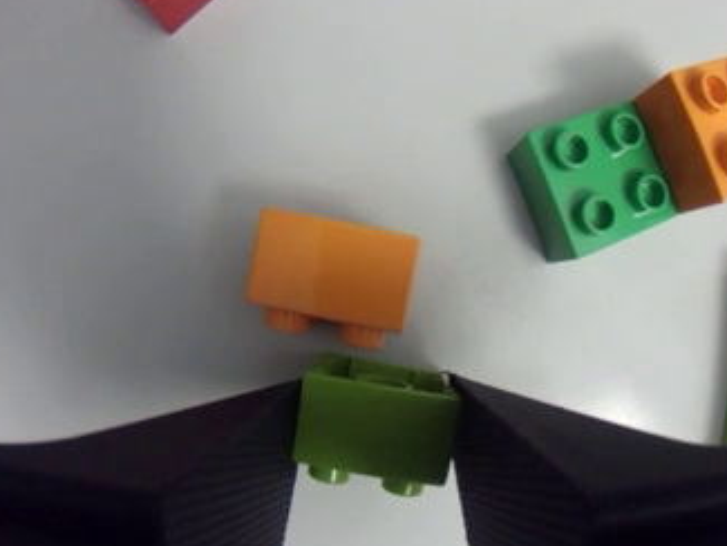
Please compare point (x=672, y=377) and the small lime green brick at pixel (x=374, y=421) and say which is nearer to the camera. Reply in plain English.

Of point (x=672, y=377) and the small lime green brick at pixel (x=374, y=421), the shallower in depth is the small lime green brick at pixel (x=374, y=421).

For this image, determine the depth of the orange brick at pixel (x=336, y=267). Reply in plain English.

The distance between the lens and the orange brick at pixel (x=336, y=267) is 97 millimetres.

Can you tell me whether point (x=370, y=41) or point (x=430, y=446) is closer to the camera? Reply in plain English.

Of point (x=370, y=41) and point (x=430, y=446), the shallower in depth is point (x=430, y=446).

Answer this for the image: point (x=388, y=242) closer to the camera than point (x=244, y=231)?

yep

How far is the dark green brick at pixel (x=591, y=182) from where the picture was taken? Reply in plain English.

From the lens, the dark green brick at pixel (x=591, y=182) is about 109 millimetres away.

